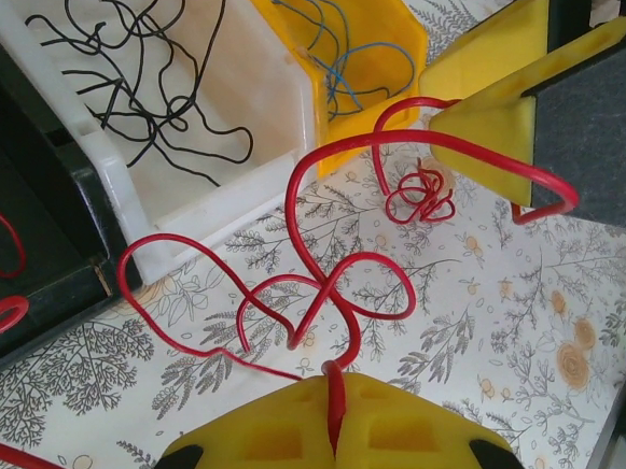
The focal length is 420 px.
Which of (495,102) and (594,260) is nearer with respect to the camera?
(495,102)

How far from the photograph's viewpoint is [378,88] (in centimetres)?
33.3

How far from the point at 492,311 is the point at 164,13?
1.046 feet

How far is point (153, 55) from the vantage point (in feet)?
0.921

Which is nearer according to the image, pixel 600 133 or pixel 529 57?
pixel 600 133

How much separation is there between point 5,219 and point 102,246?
0.072 m

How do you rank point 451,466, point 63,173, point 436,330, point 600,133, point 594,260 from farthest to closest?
point 594,260, point 436,330, point 63,173, point 600,133, point 451,466

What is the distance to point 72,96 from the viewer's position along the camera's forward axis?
0.554 feet

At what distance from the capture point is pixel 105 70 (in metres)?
0.261

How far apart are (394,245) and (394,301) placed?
44mm

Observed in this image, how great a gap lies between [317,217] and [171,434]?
0.159m

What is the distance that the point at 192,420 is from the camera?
0.703ft

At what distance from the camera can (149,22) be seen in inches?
10.78

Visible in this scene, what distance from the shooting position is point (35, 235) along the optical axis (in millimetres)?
213

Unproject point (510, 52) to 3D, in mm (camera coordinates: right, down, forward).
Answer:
(86, -80, 180)

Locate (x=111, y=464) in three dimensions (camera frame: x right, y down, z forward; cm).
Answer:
(-9.3, 10.7, 19.3)

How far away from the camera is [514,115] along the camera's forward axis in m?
0.117
